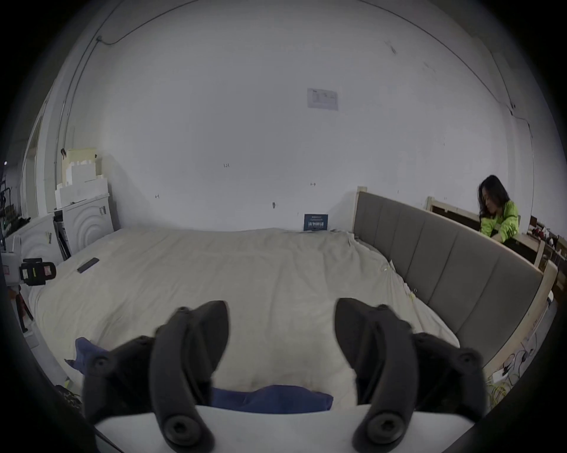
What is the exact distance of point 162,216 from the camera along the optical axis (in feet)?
3.856

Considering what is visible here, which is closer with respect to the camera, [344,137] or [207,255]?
[207,255]

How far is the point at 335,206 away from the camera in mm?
1202

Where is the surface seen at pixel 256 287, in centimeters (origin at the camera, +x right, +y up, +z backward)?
(-9.8, -21.9, -57.5)

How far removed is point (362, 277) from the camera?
0.607 m

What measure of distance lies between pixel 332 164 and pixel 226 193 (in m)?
0.784

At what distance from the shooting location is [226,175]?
1.108 metres

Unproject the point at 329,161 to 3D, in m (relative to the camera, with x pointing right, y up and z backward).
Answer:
(0.324, 0.464, -1.102)

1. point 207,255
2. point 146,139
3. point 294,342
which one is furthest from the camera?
point 146,139

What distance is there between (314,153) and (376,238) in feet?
2.278

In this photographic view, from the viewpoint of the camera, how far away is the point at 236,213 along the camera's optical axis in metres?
1.195

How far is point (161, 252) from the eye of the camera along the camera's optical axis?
761 mm

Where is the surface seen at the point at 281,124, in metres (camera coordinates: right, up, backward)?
(-0.014, 0.702, -1.011)

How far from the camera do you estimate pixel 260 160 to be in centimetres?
108.8

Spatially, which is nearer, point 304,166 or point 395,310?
point 395,310

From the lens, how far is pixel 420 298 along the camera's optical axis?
16.98 inches

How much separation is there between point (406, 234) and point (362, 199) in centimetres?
48.8

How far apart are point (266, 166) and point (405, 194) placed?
1.173 meters

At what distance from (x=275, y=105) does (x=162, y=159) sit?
0.948m

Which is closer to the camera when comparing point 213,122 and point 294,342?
point 294,342

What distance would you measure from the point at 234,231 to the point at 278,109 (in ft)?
3.090

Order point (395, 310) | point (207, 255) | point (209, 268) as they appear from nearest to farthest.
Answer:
point (395, 310) < point (209, 268) < point (207, 255)

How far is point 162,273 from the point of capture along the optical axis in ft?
1.929
